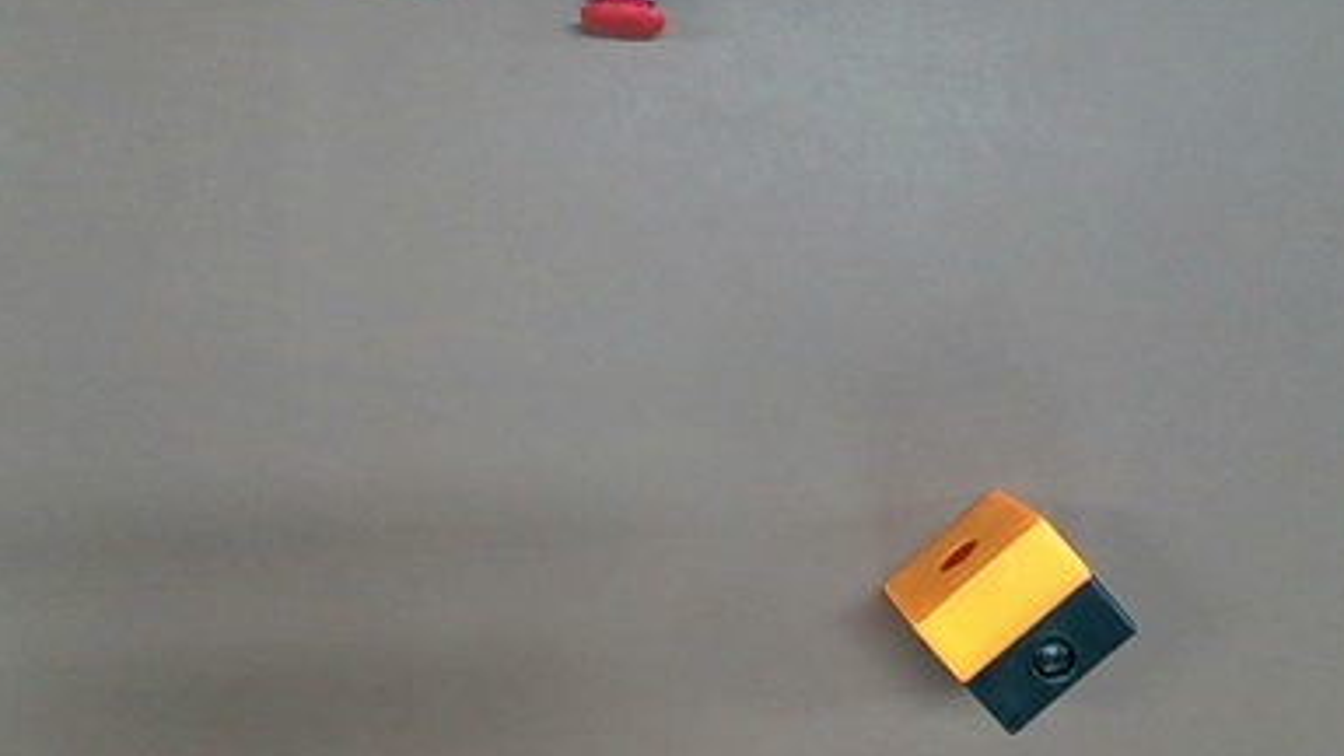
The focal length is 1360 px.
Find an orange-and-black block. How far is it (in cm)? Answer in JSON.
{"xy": [1002, 593], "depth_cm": 57.3}
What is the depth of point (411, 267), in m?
0.635
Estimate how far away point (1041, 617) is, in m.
0.573
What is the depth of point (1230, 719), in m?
0.656
